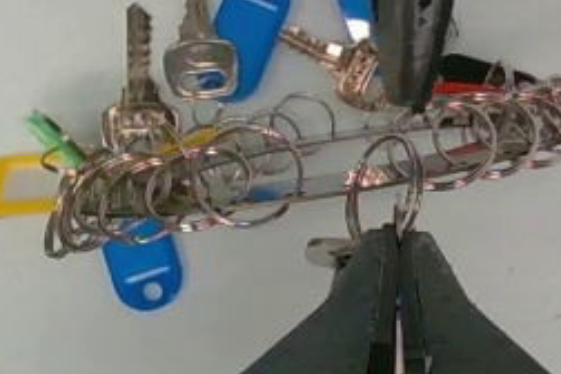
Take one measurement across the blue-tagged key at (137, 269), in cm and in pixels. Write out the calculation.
Real span ≈ 2.2 cm
Edge pixels: (112, 278), (178, 256)
Span in pixels = √((178 − 112)² + (278 − 256)²) = 70 px
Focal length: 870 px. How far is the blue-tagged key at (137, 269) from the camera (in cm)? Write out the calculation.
Depth = focal length × real span / span in pixels = 870 × 2.2 / 70 = 27.3 cm
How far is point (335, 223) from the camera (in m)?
0.314
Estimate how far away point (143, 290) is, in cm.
29.0
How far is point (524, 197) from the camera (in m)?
0.340
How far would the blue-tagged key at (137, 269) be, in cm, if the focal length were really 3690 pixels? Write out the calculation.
Depth = focal length × real span / span in pixels = 3690 × 2.2 / 70 = 116.0 cm
